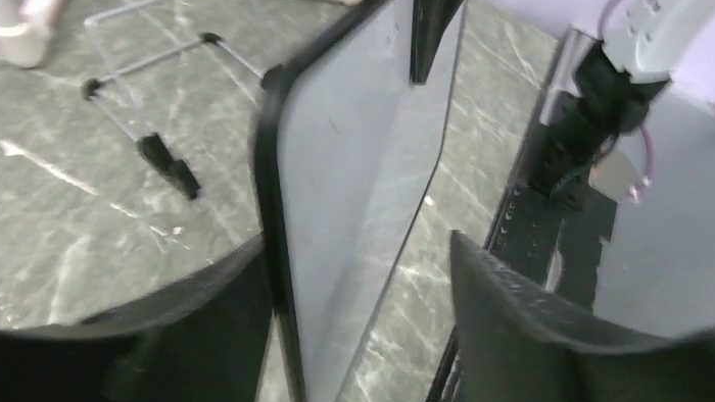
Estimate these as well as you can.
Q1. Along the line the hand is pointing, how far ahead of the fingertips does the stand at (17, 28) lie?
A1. 27.9 centimeters

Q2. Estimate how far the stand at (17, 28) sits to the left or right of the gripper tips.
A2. left 33.0 centimeters

